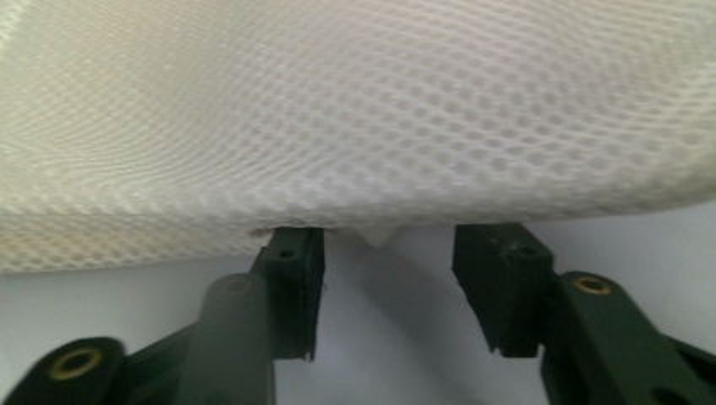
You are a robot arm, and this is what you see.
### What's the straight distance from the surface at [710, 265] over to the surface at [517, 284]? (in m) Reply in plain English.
Estimated: 0.115 meters.

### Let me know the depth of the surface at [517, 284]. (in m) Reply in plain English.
That's 0.072 meters.

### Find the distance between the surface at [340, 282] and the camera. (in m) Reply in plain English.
Depth: 0.135 meters.

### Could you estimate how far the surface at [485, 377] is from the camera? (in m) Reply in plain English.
Roughly 0.119 meters.

